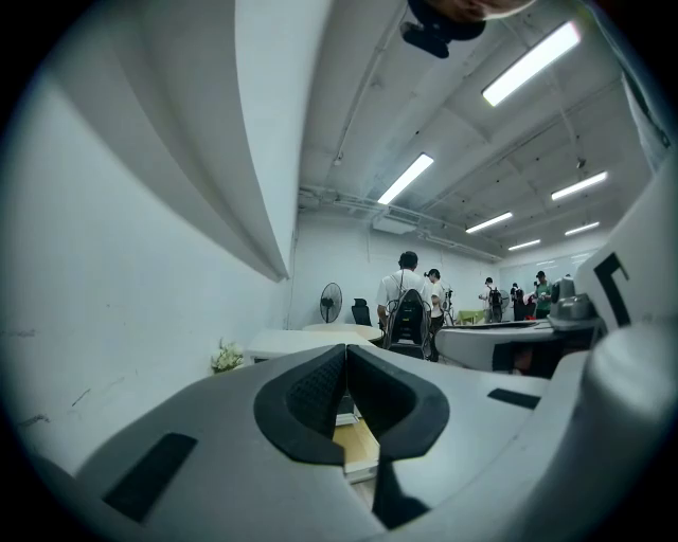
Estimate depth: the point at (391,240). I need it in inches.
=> about 159.7 inches
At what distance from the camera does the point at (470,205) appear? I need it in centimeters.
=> about 310.3 centimeters
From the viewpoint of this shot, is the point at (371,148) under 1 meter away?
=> no
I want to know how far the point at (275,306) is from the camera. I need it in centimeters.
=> about 218.6 centimeters
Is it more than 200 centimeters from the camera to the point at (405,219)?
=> yes
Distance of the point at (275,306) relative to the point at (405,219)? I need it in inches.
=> about 122.3 inches
